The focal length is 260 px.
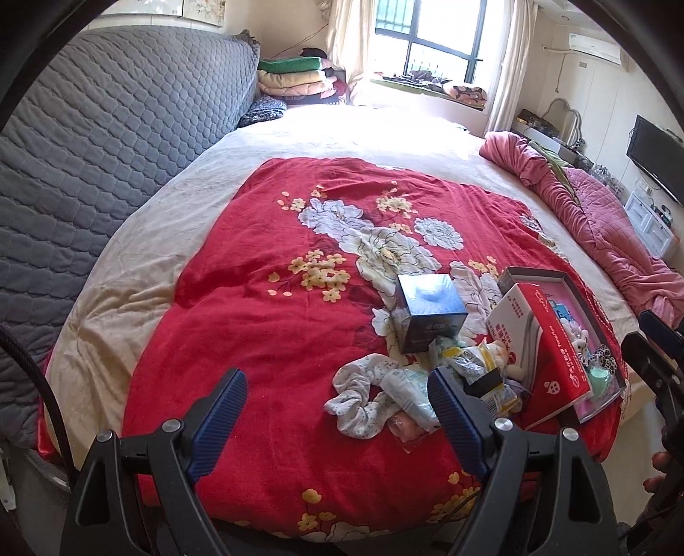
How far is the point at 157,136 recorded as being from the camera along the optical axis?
49.1 centimetres

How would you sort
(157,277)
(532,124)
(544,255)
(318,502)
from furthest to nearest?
(532,124) > (544,255) > (157,277) > (318,502)

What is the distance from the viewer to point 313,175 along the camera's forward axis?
0.59 metres

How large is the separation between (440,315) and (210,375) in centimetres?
26.9

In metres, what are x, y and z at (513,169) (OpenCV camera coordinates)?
(0.803, -0.600, 0.910)

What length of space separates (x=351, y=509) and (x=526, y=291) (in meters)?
0.34

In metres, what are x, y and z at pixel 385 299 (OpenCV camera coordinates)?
(0.067, 0.000, 0.379)

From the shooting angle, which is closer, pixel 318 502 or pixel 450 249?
pixel 318 502

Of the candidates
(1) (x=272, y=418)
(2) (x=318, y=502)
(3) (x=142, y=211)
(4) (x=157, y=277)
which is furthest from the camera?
(3) (x=142, y=211)

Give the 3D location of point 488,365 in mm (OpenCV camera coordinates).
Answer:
(171, 76, 261)

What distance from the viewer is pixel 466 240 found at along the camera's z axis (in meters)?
0.50

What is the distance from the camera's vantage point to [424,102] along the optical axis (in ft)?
7.12

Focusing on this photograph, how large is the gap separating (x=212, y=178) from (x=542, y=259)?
856 mm

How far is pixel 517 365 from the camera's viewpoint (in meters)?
0.27

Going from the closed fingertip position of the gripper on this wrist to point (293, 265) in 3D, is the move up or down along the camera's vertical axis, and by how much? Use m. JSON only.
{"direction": "up", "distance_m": 0.086}

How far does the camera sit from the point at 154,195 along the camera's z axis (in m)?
0.51

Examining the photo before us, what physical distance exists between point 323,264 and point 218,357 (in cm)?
20.2

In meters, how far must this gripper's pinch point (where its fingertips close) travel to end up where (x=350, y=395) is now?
0.14

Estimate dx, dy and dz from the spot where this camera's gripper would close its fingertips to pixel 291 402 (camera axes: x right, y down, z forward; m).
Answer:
(-0.050, 0.074, 0.128)

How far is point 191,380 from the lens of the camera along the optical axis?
0.826ft

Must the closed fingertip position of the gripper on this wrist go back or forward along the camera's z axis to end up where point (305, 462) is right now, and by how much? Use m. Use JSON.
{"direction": "forward", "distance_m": 0.087}

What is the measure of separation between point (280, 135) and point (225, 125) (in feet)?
1.10

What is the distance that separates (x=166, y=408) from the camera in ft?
0.72

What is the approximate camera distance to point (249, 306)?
1.082ft

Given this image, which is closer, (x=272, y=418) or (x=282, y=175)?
(x=272, y=418)

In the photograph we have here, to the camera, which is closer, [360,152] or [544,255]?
[544,255]

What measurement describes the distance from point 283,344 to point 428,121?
5.957 ft
